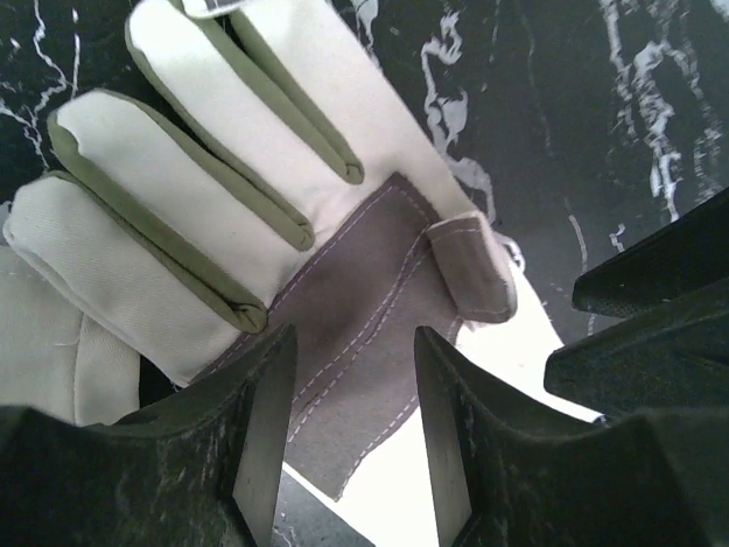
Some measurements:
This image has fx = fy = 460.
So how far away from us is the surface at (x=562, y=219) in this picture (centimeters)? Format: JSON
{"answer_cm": 23.4}
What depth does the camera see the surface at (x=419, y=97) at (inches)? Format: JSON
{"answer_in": 7.9}
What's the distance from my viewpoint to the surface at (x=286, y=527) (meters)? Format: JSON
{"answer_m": 0.180}
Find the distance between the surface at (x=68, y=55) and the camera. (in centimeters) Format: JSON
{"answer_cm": 14.7}
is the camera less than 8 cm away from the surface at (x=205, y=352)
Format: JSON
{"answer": false}
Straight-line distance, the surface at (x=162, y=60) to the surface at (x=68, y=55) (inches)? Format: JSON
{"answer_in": 1.4}
